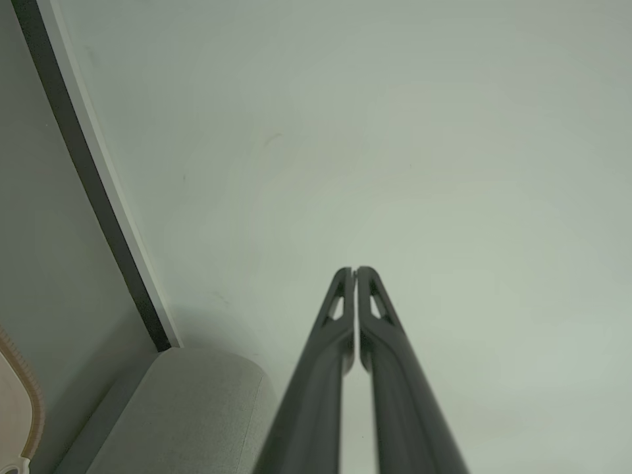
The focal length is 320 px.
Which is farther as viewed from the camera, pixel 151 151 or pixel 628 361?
pixel 628 361

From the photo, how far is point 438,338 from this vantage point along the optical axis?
775 millimetres

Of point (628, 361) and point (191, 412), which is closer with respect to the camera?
point (191, 412)

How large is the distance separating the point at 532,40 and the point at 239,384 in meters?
0.785

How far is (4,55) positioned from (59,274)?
0.350m

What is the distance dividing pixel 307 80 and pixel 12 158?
46.9 centimetres

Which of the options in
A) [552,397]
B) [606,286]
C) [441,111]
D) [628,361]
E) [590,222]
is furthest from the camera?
[552,397]

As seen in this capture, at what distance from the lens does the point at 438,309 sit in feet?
2.397

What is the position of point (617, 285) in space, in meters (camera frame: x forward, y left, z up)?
(0.638, -0.673, -0.107)

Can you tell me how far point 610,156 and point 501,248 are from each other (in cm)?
24.7

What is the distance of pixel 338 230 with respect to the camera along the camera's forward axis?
65.7 centimetres

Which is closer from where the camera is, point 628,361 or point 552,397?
point 628,361

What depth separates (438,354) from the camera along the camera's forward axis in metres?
0.804

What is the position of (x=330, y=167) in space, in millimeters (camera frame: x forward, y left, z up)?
(595, -28, 127)

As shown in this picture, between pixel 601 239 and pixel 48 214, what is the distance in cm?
104.0

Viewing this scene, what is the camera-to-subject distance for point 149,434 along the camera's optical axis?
54.4 centimetres

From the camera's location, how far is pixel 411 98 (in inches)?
20.59

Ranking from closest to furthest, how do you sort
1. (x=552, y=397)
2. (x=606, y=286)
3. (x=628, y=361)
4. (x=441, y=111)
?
(x=441, y=111) < (x=606, y=286) < (x=628, y=361) < (x=552, y=397)

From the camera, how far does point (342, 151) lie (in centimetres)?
57.8

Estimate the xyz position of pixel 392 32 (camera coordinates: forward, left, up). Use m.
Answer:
(0.484, -0.116, 0.309)

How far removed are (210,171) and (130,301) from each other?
39.6 cm

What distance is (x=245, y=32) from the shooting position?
1.663 feet

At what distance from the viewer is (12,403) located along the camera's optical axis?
37.9 centimetres
